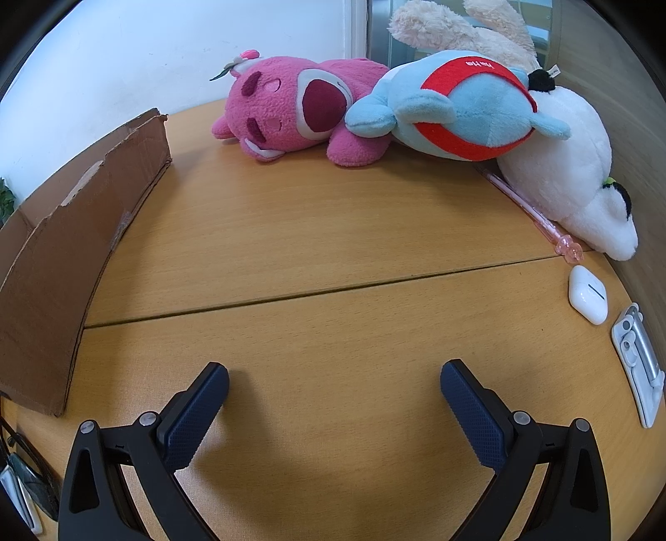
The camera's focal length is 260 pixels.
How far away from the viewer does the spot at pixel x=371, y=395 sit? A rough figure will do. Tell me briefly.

11 cm from the camera.

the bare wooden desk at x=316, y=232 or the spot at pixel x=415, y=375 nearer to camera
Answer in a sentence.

The spot at pixel x=415, y=375 is nearer the lens.

